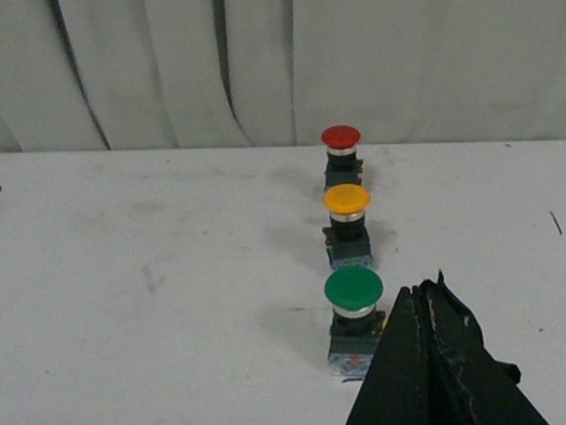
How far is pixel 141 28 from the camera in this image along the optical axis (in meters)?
0.621

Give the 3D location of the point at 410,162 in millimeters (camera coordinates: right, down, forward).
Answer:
(146, -57, 654)

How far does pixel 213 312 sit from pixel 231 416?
103 millimetres

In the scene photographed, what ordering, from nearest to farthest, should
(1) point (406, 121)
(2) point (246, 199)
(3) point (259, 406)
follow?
1. (3) point (259, 406)
2. (2) point (246, 199)
3. (1) point (406, 121)

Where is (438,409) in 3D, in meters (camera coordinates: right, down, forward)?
(0.022, 0.027, 0.082)

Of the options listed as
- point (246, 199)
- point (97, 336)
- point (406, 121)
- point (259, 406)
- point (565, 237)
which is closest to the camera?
point (259, 406)

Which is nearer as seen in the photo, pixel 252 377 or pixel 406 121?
pixel 252 377

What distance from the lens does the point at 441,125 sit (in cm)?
66.9

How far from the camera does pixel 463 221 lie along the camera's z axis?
558mm

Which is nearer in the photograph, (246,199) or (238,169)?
(246,199)

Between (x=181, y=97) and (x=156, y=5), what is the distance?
112mm

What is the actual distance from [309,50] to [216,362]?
13.18 inches

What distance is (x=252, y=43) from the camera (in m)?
0.613

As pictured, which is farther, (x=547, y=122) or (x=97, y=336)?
(x=547, y=122)

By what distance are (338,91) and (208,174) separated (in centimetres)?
17.5

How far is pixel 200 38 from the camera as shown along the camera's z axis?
612mm

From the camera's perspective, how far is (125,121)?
2.321ft

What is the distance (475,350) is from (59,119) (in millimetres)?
710

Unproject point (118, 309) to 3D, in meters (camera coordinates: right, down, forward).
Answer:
(-0.135, 0.079, 0.509)

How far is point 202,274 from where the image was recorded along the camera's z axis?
536 millimetres

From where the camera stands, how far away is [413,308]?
93mm

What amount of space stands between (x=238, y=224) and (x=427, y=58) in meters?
0.265

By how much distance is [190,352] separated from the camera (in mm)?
461
